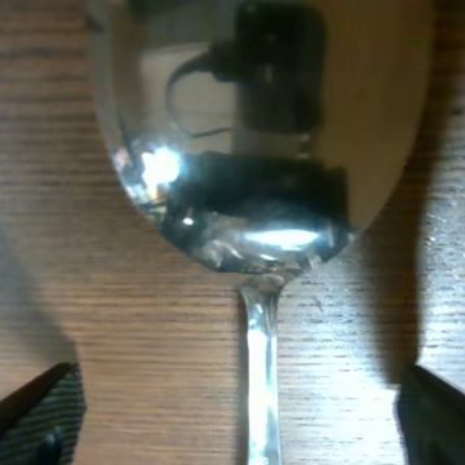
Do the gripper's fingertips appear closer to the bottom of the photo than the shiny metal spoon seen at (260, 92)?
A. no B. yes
B.
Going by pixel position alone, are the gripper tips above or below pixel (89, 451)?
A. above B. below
A.
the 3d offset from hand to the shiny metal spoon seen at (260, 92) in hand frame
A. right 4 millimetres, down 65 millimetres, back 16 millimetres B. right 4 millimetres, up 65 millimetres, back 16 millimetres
B.
